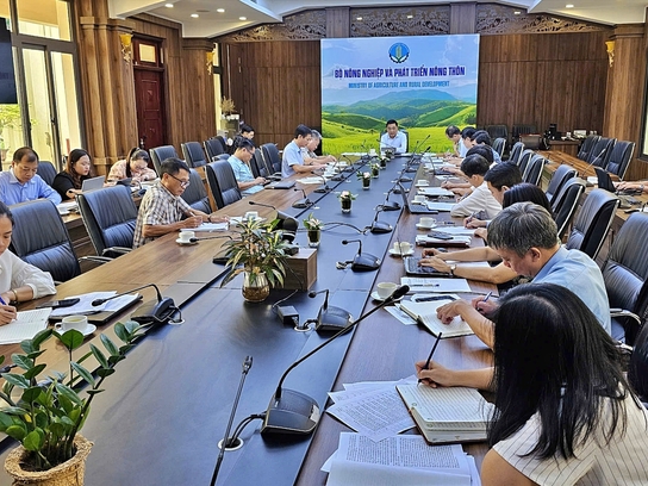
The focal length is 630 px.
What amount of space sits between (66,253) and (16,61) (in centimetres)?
432

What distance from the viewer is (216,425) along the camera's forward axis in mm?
1422

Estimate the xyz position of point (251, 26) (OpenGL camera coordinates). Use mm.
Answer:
(-1249, 3741, -10811)

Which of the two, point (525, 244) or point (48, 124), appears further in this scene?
point (48, 124)

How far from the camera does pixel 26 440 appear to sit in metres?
0.94

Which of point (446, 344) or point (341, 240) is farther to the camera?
point (341, 240)

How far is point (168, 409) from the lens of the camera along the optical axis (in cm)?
150

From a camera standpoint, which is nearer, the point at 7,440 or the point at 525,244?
the point at 7,440

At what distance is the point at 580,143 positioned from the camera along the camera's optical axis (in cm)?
1076

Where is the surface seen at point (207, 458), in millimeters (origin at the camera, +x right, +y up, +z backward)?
(-241, -446, -1291)

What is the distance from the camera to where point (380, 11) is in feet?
36.6

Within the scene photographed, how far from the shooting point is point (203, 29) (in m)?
10.3

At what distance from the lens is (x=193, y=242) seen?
3.40m

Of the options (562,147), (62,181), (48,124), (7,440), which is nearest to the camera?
(7,440)

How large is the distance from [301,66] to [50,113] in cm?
594

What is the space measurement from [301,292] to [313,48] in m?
10.3

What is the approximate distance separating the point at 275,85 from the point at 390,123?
142 inches

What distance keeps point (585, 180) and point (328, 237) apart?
131 inches

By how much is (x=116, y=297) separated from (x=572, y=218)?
314 centimetres

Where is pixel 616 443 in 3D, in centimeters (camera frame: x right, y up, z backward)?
(49, -34, -108)

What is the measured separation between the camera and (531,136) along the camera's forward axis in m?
10.4

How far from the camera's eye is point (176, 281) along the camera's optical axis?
2629mm

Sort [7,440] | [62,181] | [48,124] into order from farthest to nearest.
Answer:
1. [48,124]
2. [62,181]
3. [7,440]
